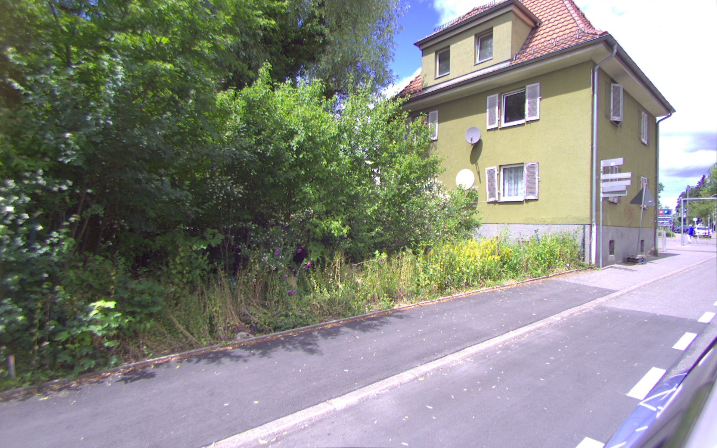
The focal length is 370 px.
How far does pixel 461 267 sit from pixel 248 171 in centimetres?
483

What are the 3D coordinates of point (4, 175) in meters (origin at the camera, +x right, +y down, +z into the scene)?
(-3.17, -0.39, 3.36)

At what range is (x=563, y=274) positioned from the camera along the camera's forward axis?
10.1 m

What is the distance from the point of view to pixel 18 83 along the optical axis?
3586mm

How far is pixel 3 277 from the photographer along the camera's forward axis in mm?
3125

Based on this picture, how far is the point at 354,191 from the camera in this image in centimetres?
756

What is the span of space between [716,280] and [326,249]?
10893 millimetres

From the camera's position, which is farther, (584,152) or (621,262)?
(621,262)

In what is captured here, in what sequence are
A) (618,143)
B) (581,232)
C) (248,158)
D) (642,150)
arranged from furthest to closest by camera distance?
(642,150) → (618,143) → (581,232) → (248,158)

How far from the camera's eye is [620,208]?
45.0 ft

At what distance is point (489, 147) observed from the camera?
14600mm

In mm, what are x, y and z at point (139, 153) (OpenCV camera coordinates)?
(-2464, -734, 4255)

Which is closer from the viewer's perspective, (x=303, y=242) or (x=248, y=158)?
(x=248, y=158)

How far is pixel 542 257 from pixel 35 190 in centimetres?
1076

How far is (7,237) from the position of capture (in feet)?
10.8

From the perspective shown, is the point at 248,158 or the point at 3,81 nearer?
the point at 3,81

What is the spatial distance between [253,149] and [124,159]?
174 cm

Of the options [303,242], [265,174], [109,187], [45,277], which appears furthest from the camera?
[303,242]

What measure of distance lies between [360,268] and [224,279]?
2.50 metres

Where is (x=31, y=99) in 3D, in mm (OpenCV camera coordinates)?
(-2833, -1021, 3262)

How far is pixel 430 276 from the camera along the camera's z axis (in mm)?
7357

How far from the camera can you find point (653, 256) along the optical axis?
646 inches

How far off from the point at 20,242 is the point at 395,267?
5.19 m
